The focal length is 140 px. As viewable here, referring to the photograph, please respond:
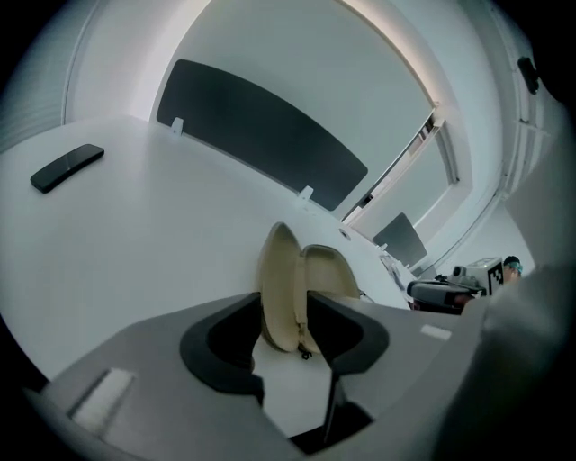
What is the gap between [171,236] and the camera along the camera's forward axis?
14.2 centimetres

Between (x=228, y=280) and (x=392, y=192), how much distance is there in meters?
1.112

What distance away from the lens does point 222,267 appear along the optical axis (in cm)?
16.0

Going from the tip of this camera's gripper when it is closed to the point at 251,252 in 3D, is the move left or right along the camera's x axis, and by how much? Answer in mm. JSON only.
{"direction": "left", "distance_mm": 62}

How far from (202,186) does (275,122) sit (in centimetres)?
30.2

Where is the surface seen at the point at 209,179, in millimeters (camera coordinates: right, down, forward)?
(-171, -109, 270)

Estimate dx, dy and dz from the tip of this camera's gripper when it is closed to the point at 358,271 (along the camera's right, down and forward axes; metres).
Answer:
(0.213, 0.079, 0.268)

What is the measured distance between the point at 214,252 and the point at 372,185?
89.4cm

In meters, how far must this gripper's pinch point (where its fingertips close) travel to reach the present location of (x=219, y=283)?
0.093

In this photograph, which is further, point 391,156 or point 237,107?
point 391,156

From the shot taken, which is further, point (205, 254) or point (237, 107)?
point (237, 107)

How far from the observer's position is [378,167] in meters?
0.662

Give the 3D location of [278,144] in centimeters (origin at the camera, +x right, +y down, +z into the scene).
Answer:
(-2.5, -27.5, 40.3)

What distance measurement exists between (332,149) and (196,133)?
465mm

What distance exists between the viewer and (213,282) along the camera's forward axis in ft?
0.459

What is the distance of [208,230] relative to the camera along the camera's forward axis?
0.184 metres

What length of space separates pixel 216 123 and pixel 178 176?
26.1cm

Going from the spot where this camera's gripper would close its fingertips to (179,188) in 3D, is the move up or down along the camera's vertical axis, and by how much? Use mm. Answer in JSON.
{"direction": "up", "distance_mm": 125}

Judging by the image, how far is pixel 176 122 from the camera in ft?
0.988

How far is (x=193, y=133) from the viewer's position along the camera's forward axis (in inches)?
13.74

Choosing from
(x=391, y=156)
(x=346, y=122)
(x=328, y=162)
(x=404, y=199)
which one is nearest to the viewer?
(x=328, y=162)

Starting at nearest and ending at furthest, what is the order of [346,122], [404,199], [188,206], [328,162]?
[188,206] → [328,162] → [346,122] → [404,199]

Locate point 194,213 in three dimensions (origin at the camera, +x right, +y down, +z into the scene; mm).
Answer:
(-143, -23, 189)

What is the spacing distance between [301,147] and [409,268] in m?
1.406

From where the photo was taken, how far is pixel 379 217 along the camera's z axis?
3.103 ft

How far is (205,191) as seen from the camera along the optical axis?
238 millimetres

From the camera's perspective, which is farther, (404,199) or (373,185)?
(404,199)
